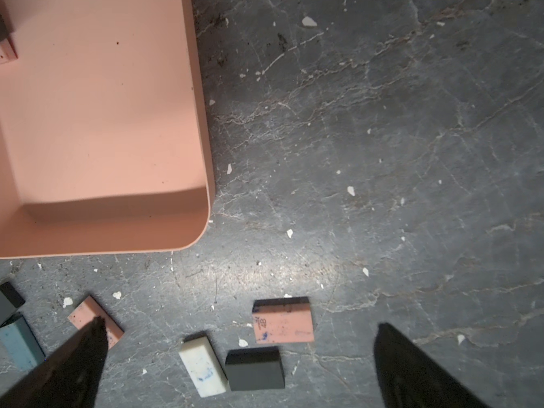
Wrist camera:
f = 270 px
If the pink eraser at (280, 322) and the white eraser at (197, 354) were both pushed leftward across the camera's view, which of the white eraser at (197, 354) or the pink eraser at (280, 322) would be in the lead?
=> the white eraser
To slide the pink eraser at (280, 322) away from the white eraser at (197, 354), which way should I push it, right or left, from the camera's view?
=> right
